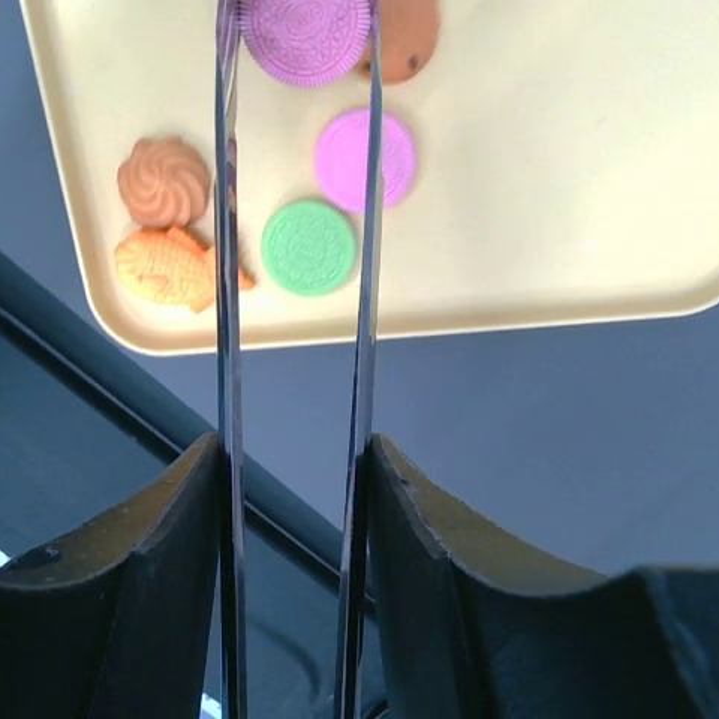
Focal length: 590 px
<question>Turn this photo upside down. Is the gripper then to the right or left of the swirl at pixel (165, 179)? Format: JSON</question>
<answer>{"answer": "left"}</answer>
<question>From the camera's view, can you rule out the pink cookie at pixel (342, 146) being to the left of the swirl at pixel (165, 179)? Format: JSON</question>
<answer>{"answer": "yes"}</answer>
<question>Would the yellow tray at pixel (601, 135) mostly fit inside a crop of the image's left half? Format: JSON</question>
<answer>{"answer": "no"}</answer>
